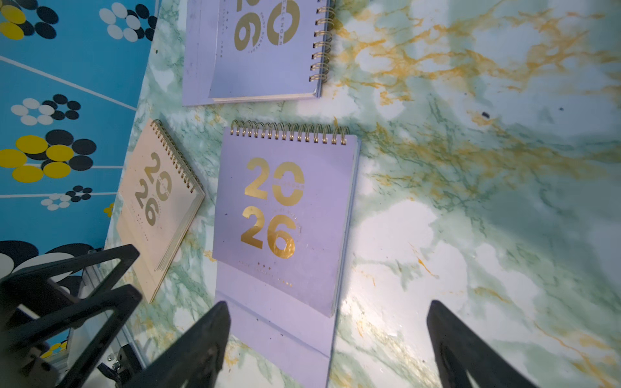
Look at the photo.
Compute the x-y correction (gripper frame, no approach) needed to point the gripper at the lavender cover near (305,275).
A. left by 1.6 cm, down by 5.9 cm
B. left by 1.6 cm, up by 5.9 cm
A.

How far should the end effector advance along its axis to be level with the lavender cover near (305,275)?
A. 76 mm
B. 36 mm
A.

